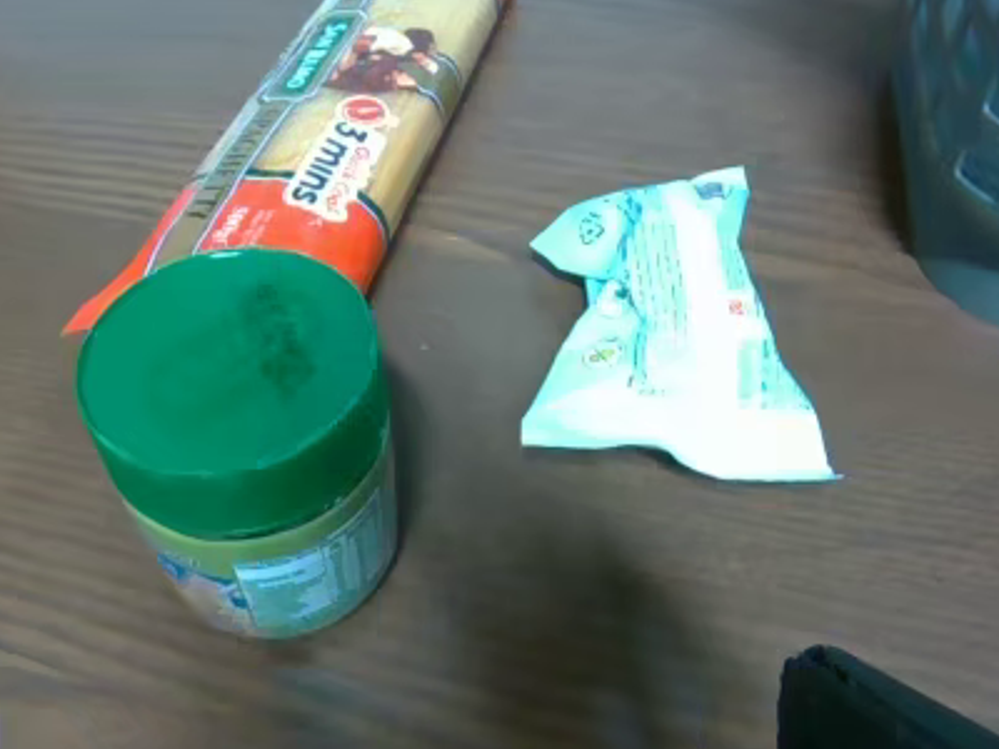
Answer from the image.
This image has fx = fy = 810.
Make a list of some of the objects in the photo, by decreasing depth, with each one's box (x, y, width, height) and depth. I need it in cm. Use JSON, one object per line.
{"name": "white plastic packet", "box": [522, 167, 315, 315], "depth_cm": 22.4}
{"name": "green lid jar", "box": [77, 250, 320, 387], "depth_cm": 16.5}

